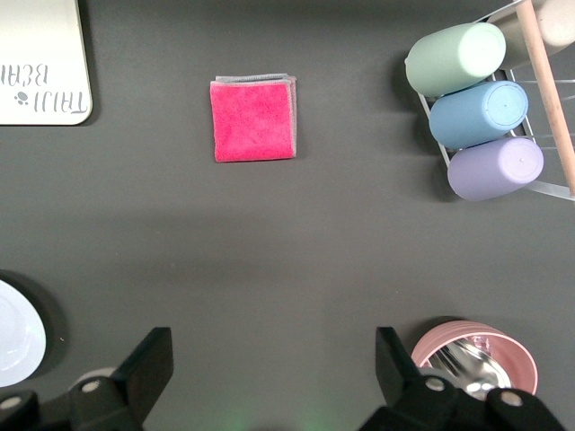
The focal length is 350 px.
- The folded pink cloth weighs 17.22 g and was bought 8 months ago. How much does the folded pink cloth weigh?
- 17.22 g
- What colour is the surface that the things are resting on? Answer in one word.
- Grey
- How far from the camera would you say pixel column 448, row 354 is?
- ~561 mm
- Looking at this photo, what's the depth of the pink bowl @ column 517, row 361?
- ~548 mm
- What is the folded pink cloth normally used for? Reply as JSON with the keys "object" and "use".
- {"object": "folded pink cloth", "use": "wiping and cleaning surfaces"}
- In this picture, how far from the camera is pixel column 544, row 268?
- ~578 mm
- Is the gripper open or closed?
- It is open
